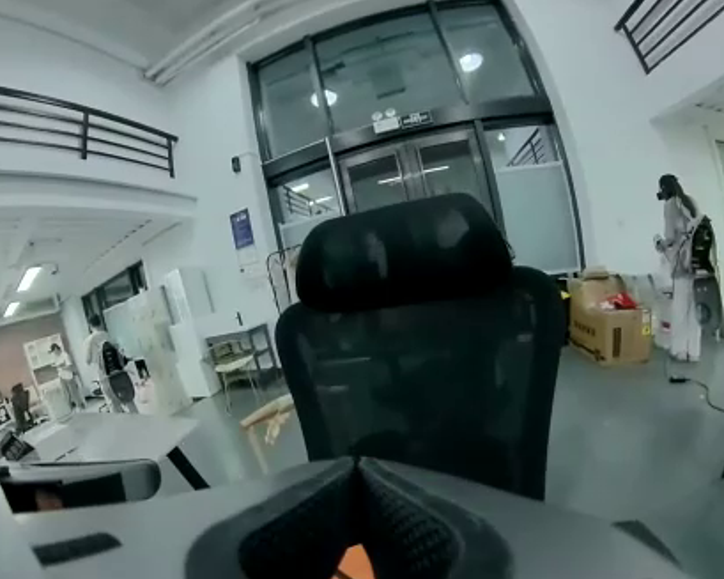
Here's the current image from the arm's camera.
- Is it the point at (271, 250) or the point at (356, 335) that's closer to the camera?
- The point at (356, 335)
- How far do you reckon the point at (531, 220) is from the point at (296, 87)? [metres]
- 3.36m
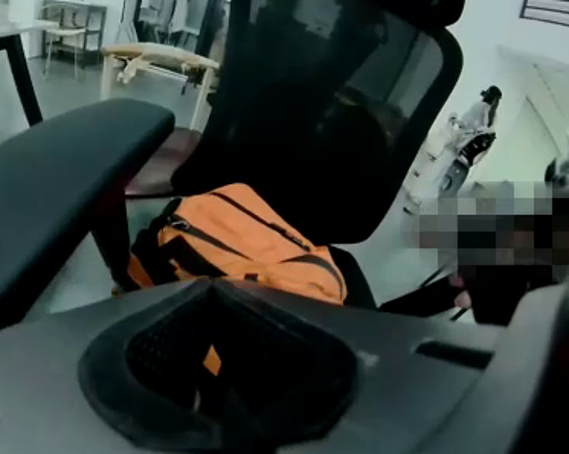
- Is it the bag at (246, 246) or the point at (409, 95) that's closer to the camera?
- The bag at (246, 246)
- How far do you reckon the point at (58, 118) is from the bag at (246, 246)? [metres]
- 0.24m
